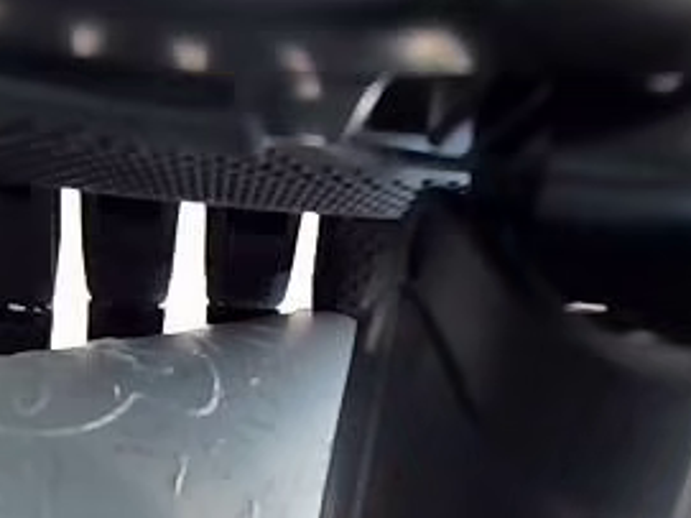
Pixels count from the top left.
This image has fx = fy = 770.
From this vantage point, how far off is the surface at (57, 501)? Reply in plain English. The distance from the camera to the surface at (57, 501) is 0.090m.
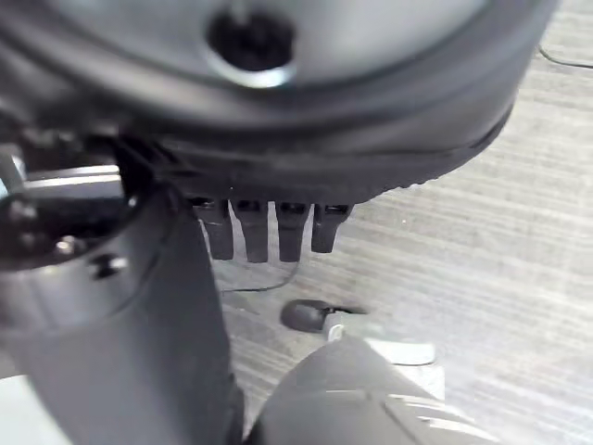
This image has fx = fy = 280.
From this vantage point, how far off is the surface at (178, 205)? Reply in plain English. The distance from the camera to the surface at (178, 205) is 0.057m.
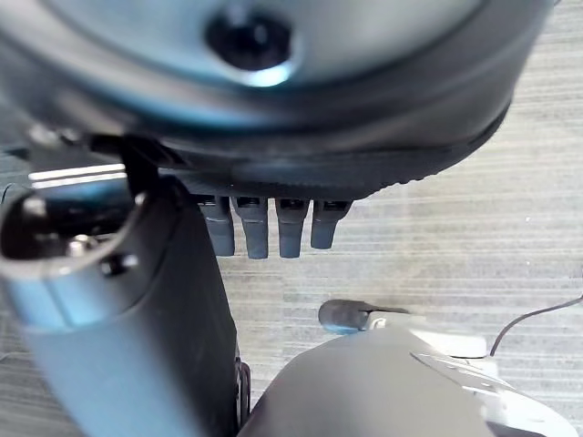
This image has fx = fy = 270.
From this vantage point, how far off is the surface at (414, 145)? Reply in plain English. The distance from the camera to the surface at (414, 145) is 0.065m.
